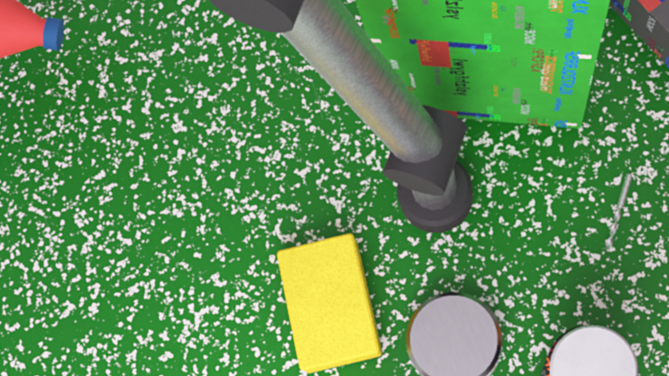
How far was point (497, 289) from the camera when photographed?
961 mm

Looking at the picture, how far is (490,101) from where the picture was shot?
37.42 inches

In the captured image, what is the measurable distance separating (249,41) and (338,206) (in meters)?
0.200

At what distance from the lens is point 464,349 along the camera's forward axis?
91.7 cm

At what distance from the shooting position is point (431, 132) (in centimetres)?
79.7

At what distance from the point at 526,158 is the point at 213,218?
0.308 metres

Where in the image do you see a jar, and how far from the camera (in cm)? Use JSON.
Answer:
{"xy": [590, 367], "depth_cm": 79.2}

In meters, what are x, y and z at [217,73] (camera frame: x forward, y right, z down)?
(1.062, -0.118, -0.116)

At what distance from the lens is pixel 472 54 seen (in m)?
0.848

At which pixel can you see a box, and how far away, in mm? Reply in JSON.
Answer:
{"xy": [489, 26], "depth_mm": 790}

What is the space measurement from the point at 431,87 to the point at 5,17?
400 millimetres

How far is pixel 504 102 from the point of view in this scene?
0.948 m

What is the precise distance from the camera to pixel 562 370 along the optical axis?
795mm

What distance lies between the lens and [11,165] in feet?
3.511

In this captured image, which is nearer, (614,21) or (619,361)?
(619,361)

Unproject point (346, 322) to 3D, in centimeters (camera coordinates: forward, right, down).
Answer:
(93.7, 1.1, 12.0)

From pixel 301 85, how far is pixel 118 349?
31.2 cm

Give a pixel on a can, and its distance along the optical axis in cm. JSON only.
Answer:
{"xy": [453, 341], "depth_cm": 92.1}
